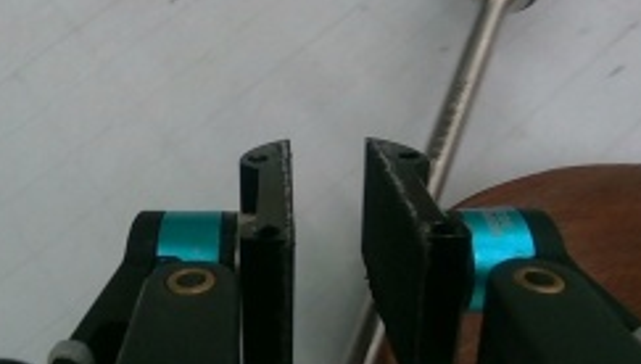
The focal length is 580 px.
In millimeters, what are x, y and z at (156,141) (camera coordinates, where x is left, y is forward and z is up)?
(47, 161, 12)

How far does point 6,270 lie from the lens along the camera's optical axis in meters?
0.148

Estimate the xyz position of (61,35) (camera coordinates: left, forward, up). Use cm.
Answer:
(8.4, 17.9, 4.8)

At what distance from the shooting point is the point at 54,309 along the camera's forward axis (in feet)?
0.469

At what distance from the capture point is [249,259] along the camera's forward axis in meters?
0.074

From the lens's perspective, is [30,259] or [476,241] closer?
[476,241]

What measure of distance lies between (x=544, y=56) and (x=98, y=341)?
0.458 feet

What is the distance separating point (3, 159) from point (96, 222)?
0.038 m

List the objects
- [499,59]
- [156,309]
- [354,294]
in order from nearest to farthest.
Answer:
[156,309], [354,294], [499,59]

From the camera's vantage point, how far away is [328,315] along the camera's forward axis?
138 mm

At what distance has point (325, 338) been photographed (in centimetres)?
13.6

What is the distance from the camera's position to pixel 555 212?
0.130m

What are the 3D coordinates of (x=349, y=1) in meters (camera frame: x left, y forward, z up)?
(-0.008, 0.175, 0.055)

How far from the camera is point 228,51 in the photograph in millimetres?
171

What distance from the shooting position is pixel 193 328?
0.060m

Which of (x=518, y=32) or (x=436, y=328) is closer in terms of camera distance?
(x=436, y=328)

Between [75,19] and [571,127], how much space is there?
0.153 m

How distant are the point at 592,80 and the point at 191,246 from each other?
0.409ft

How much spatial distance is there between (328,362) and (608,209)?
7.0 cm

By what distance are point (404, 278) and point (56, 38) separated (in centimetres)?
15.0

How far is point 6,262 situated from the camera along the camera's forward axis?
0.489ft

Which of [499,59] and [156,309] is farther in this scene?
[499,59]

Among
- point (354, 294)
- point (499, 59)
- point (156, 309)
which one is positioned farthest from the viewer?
point (499, 59)
